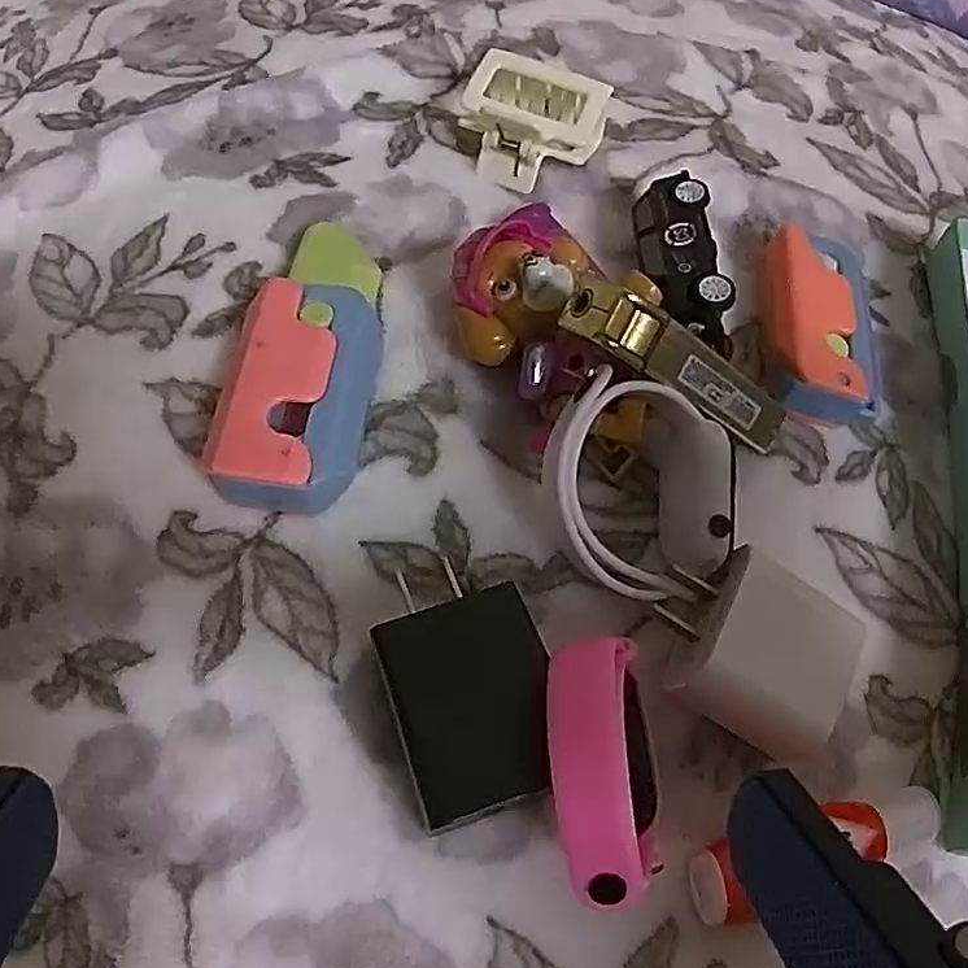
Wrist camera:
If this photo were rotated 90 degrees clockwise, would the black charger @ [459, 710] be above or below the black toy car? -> Above
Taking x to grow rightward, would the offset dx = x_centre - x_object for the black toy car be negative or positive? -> Negative
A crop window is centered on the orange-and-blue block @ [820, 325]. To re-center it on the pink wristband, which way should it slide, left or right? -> Left
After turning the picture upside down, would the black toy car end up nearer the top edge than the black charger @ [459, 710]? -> No
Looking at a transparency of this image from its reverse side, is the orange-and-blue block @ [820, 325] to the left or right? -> Left
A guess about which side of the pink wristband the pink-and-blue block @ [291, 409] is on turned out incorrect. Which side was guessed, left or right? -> Right
